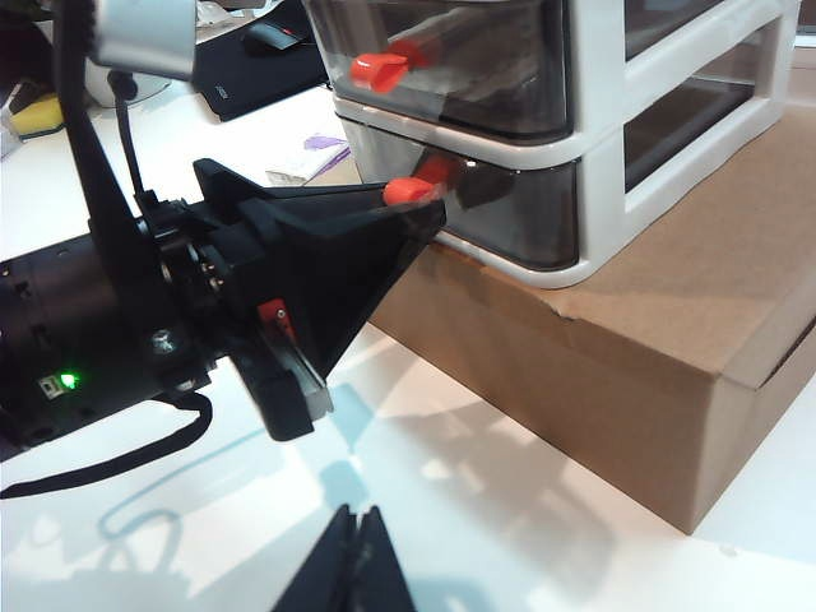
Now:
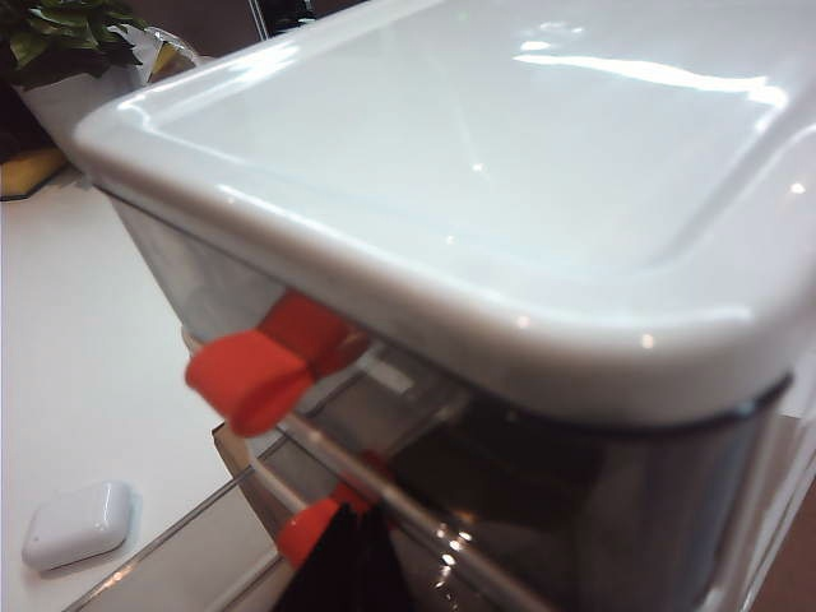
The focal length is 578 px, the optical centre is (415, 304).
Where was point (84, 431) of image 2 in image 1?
hidden
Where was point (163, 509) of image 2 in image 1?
hidden
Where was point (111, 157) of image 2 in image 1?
out of view
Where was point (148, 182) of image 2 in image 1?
out of view
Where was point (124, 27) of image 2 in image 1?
out of view
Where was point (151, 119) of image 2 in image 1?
out of view
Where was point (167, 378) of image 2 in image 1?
hidden
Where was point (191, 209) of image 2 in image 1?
out of view
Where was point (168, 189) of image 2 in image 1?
out of view
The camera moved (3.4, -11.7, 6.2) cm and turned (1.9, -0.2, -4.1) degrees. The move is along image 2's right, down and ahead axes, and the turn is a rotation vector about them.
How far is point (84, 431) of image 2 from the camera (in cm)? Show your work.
Same point in image 1: hidden, so can't triangulate
Estimated depth ≈ 41.6 cm
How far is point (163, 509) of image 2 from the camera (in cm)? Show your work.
Same point in image 1: hidden, so can't triangulate
Estimated depth ≈ 34.9 cm
